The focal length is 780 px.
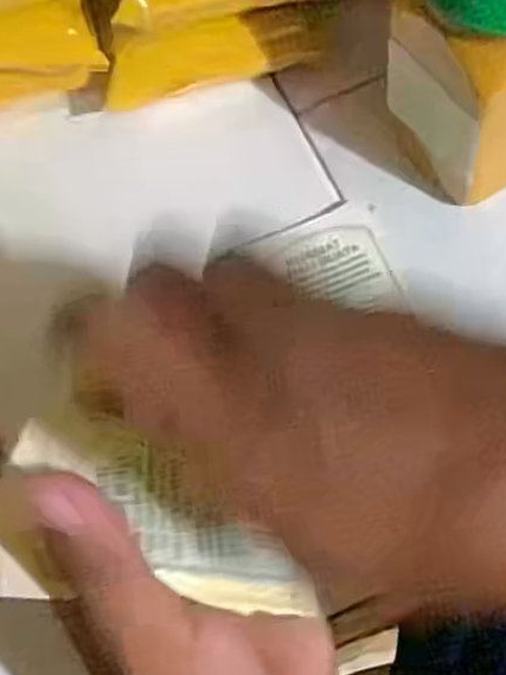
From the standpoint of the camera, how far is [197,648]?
20.7cm

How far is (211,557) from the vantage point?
0.779ft

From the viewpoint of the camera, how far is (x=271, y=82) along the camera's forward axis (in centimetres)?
41.7

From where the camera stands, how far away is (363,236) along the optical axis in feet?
1.192

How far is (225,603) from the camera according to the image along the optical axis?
227 mm

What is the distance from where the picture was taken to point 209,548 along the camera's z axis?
24.0cm

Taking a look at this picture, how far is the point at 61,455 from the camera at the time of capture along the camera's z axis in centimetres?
25.0

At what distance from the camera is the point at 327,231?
36.8 cm
